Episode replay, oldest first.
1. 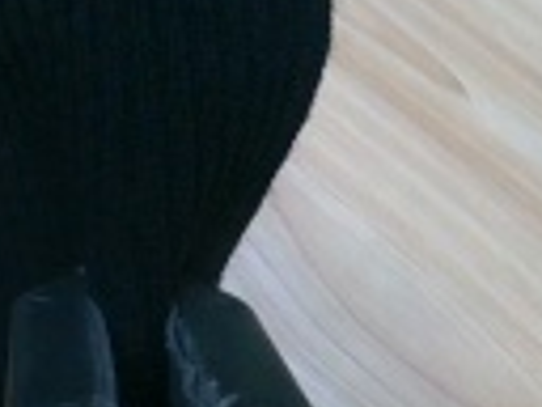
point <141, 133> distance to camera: 103 mm
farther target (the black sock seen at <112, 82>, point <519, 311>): point <519, 311>
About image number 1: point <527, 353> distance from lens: 230 mm
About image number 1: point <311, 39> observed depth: 113 mm
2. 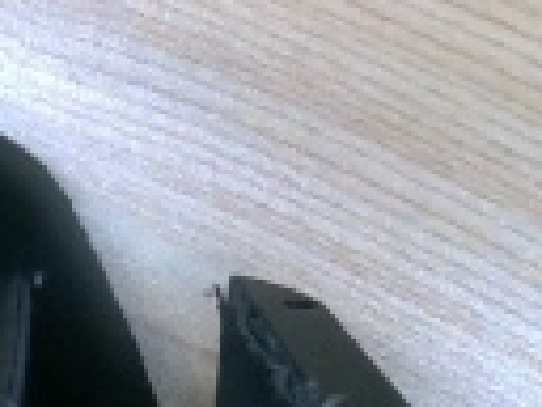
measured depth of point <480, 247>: 128 mm
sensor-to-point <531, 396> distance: 122 mm
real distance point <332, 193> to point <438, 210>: 14 mm
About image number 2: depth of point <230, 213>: 123 mm
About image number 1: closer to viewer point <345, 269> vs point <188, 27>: point <188, 27>
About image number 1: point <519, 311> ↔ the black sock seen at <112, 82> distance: 156 mm
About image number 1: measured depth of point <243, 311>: 98 mm
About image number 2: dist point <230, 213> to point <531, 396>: 43 mm
